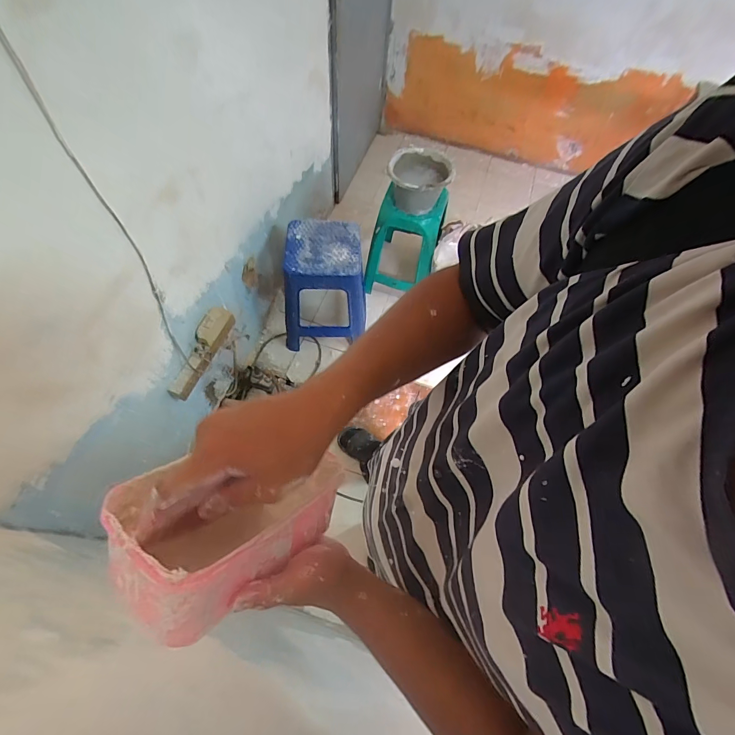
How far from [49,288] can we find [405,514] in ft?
2.770

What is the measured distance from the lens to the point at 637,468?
17.0 centimetres

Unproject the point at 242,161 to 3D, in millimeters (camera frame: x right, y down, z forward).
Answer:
(-432, -712, 1311)

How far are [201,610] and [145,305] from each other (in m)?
0.925

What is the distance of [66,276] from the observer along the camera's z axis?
0.783 m

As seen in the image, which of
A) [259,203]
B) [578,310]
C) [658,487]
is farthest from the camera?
[259,203]

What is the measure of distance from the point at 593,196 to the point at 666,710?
262mm

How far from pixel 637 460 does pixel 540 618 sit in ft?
0.315

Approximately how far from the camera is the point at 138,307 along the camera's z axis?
0.961 m

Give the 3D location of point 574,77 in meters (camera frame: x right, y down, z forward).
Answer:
(1.138, -1.595, 2.090)

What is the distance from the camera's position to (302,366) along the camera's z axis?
1.619 m

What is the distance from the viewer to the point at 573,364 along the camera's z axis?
8.34 inches

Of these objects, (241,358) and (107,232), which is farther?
(241,358)

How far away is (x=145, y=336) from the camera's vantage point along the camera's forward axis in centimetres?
102.4

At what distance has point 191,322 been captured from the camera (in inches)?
45.52

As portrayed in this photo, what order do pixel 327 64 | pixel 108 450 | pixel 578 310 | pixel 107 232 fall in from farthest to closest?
pixel 327 64, pixel 108 450, pixel 107 232, pixel 578 310

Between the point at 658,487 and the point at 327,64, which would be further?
the point at 327,64

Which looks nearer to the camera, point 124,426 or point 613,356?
point 613,356

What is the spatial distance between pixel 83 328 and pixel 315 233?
794 mm

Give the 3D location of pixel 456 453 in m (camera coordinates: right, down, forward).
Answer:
(0.067, 0.066, 0.288)

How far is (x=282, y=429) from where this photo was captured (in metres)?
0.275

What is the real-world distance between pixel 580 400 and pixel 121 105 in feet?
4.814

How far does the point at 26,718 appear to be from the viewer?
0.940 feet
